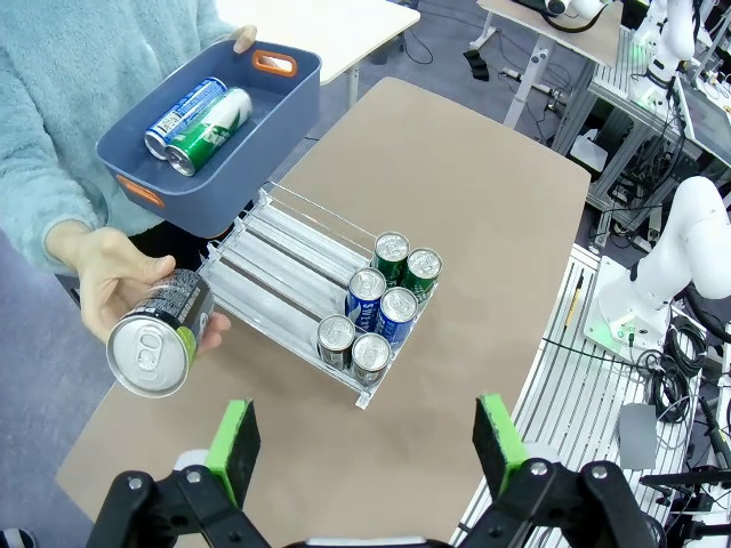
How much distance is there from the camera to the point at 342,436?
0.599 meters

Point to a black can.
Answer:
[161, 331]

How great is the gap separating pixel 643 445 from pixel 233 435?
0.953m

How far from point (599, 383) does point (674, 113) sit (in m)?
1.398

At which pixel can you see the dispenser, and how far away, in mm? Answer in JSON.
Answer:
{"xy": [287, 244], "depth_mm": 739}

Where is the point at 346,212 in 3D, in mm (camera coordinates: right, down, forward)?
(-39, -123, 785)

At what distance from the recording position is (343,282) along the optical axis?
2.337 feet

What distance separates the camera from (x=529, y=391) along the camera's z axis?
2.580 ft

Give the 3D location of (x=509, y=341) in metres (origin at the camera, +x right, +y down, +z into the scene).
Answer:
(0.253, 0.115, 0.693)

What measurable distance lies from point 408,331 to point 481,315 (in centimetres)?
18.7

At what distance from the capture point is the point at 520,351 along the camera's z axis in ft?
2.250

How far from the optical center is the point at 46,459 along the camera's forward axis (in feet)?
3.980

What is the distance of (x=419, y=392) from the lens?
2.104 ft

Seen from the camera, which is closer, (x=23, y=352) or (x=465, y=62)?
(x=23, y=352)

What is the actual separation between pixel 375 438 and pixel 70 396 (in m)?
1.496

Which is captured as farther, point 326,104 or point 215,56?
point 326,104

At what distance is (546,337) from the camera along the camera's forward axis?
2.770ft

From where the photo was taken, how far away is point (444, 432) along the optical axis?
61.3 cm

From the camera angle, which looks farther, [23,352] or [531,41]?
[531,41]
